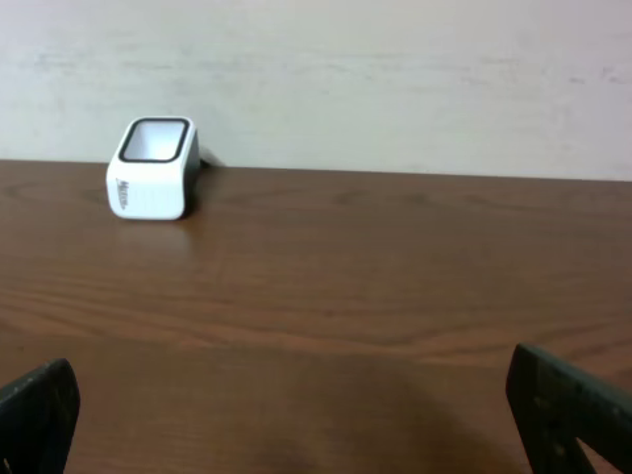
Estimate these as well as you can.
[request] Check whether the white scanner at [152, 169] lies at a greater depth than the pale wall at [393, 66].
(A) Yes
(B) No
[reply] (B) No
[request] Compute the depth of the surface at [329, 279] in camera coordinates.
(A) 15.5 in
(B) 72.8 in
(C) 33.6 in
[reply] (A) 15.5 in
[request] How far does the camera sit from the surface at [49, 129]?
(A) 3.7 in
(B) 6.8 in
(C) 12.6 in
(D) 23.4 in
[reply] (D) 23.4 in
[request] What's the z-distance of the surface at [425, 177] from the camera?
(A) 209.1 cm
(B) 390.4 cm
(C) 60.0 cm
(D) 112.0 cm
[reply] (C) 60.0 cm
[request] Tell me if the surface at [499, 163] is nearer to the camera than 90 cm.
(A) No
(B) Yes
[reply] (B) Yes
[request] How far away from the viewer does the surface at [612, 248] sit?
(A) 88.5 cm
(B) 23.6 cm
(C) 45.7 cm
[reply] (C) 45.7 cm
